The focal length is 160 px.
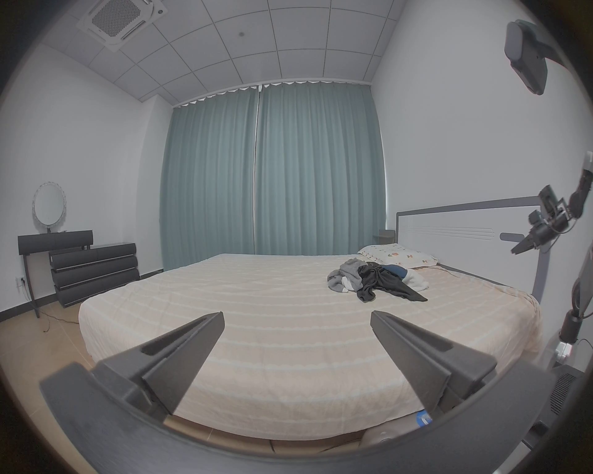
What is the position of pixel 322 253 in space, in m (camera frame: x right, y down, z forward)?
(0.334, 0.204, 1.960)

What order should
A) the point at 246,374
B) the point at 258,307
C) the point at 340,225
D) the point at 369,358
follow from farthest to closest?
the point at 340,225
the point at 258,307
the point at 369,358
the point at 246,374

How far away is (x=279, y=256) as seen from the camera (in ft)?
5.320

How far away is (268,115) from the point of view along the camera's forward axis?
186.6cm

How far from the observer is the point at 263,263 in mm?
1311

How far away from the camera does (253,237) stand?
1.997 meters

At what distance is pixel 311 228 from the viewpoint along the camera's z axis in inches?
76.85

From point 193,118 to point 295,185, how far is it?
81.06 inches

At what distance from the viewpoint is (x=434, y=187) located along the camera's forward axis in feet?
3.261

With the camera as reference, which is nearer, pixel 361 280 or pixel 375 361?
pixel 375 361

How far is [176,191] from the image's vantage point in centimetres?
203.1

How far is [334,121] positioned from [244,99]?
1375mm

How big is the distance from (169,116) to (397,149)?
3.532 meters

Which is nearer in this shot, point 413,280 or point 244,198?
point 413,280

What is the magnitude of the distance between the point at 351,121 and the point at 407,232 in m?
1.619

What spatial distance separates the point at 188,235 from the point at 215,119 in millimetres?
1785

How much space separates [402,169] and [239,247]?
214.1 cm

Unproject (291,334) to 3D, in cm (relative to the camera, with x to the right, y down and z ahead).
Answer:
(-1.2, 28.4, 41.7)

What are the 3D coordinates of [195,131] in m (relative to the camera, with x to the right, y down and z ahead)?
(-1.542, -1.634, 1.944)

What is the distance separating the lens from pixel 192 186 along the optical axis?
2.009m

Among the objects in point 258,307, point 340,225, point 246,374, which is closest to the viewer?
point 246,374

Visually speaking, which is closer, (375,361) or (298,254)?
(375,361)

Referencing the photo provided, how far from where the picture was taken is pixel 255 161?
1922 mm
